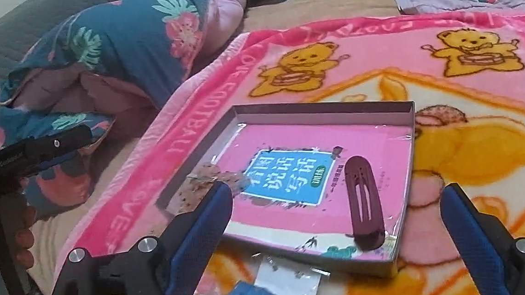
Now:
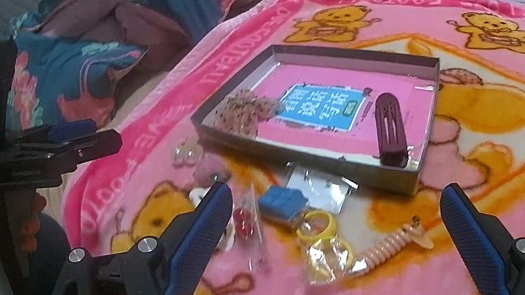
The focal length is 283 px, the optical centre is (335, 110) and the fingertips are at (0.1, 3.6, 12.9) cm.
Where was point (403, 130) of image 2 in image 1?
[377, 199]
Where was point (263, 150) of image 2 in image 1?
[229, 238]
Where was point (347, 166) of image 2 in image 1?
[317, 252]
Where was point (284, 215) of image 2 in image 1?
out of view
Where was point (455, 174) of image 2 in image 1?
[440, 246]
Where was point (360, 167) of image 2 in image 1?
[332, 253]
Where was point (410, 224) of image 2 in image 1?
out of view
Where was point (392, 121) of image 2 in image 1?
[364, 189]
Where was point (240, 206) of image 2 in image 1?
out of view
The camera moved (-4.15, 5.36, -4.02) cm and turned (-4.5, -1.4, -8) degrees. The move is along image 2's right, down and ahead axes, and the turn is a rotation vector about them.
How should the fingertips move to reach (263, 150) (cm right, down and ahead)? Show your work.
Match in image 1: (229, 238)
Lens distortion: too large to triangulate
Depth ≈ 31.3 cm
Right of the camera ≈ -8.2 cm
Down from the camera ≈ 4.6 cm
From the fingertips = (right, down, depth) − fingertips = (-8.2, 4.6, 31.3) − (0.1, 3.6, 12.9) = (-8.3, 1.0, 18.4) cm
Between the fingers? no
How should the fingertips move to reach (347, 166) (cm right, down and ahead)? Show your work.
Match in image 1: (317, 252)
Lens distortion: too large to triangulate
Depth ≈ 27.3 cm
Right of the camera = (x − centre x) × depth ÷ focal length = (347 − 335) × 27.3 ÷ 283 = 1.2 cm
Down from the camera = (y − centre y) × depth ÷ focal length = (166 − 110) × 27.3 ÷ 283 = 5.4 cm
From the fingertips = (right, down, depth) − fingertips = (1.2, 5.4, 27.3) − (0.1, 3.6, 12.9) = (1.1, 1.8, 14.4) cm
Between the fingers? no
